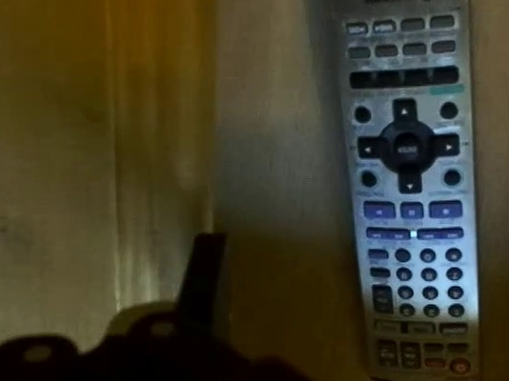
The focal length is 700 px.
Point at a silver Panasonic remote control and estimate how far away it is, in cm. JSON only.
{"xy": [414, 198], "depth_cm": 27.6}
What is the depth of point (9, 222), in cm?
15.7
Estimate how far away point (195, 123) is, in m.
0.15
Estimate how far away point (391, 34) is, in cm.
25.2
